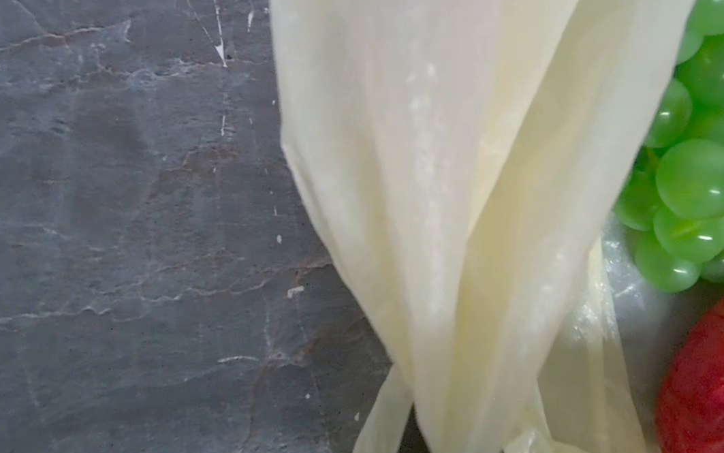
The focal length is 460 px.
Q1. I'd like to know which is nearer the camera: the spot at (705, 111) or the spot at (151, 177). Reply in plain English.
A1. It looks like the spot at (705, 111) is nearer.

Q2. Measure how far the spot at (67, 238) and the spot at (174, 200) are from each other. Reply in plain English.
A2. Straight line: 0.028 m.

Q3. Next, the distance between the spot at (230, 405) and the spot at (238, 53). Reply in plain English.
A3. It's about 0.093 m.

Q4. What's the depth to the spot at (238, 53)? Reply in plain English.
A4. 0.141 m or so.

